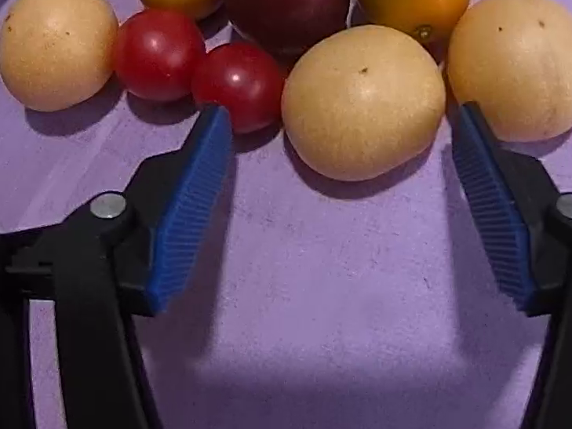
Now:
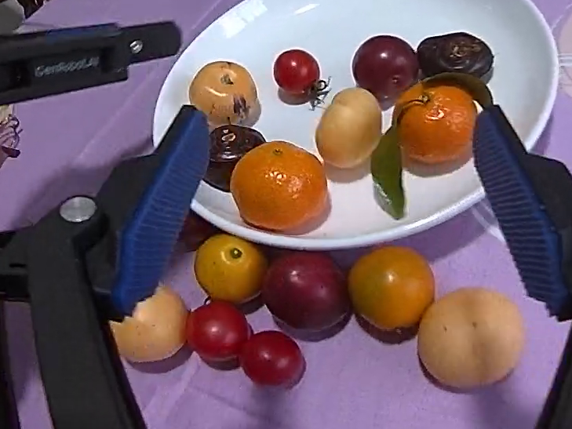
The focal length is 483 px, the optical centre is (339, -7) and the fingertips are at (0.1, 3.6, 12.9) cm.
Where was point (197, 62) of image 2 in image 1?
out of view
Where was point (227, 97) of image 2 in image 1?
out of view
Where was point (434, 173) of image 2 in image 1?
out of view
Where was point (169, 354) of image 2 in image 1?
[87, 94]
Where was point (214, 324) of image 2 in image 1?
[155, 36]
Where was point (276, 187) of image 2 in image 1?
out of view
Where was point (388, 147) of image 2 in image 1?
out of view
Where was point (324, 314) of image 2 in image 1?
[317, 14]
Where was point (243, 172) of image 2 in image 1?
out of view
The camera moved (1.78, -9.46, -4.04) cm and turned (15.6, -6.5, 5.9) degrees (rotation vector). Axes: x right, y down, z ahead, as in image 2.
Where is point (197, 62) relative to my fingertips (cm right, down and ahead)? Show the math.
In image 1: out of view, so can't triangulate
Depth: about 34.6 cm
Right of the camera: about -10.6 cm
Down from the camera: about 5.1 cm
Offset = (right, down, depth) - fingertips = (-10.6, 5.1, 34.6) - (0.1, 3.6, 12.9) = (-10.7, 1.5, 21.7) cm
Between the fingers? no
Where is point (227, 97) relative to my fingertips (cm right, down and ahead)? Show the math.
In image 1: out of view, so can't triangulate
Depth: about 28.8 cm
Right of the camera: about -6.9 cm
Down from the camera: about 6.4 cm
Offset = (right, down, depth) - fingertips = (-6.9, 6.4, 28.8) - (0.1, 3.6, 12.9) = (-7.0, 2.8, 15.9) cm
Between the fingers? no
